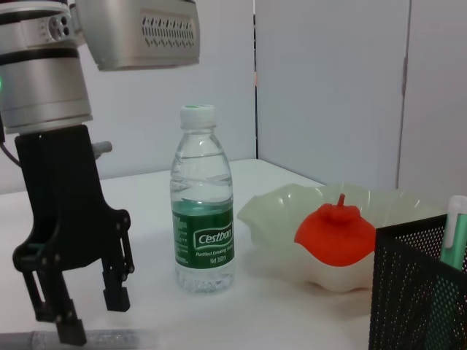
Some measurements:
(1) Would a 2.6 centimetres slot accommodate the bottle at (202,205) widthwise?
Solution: no
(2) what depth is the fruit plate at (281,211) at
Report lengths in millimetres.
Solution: 540
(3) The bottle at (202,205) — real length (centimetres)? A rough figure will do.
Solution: 18
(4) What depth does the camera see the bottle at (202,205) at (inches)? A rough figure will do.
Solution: 16
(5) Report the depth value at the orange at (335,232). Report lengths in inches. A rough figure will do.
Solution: 17
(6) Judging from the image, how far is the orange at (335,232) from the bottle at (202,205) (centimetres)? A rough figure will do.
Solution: 13
